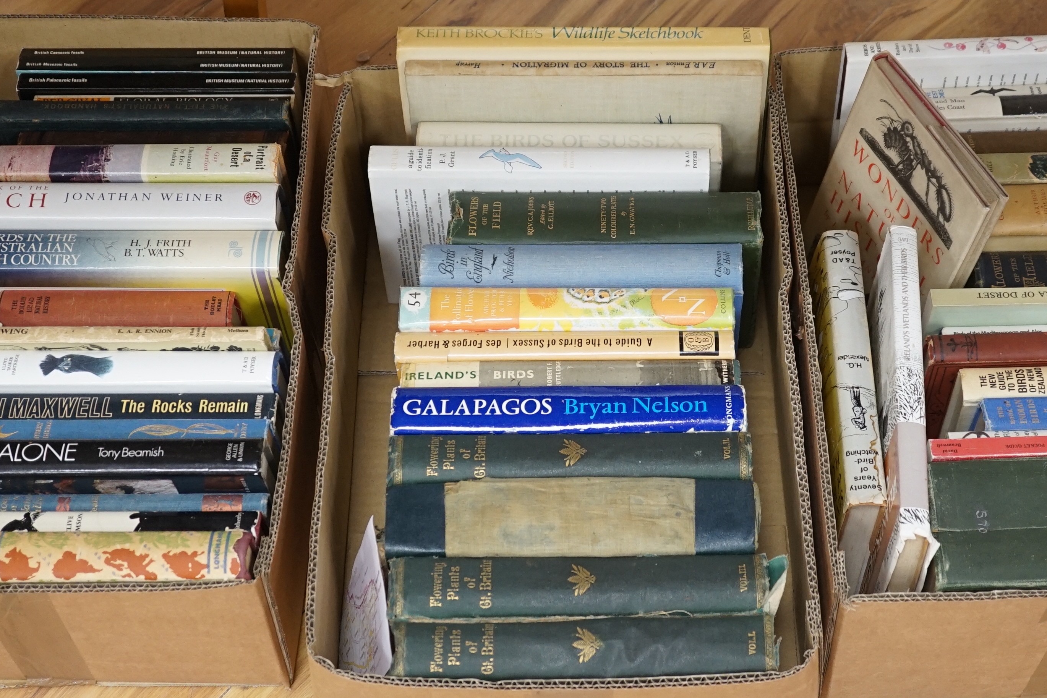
**What length does the green cloth book near (587, 648) have in millimetres? Roughly is fine. Format: JSON**
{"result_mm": 219}

**Please report the distance between the lens and the hardcover book near (69, 469). Answer in millimetres. Roughly is fine. Format: JSON**
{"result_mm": 1157}

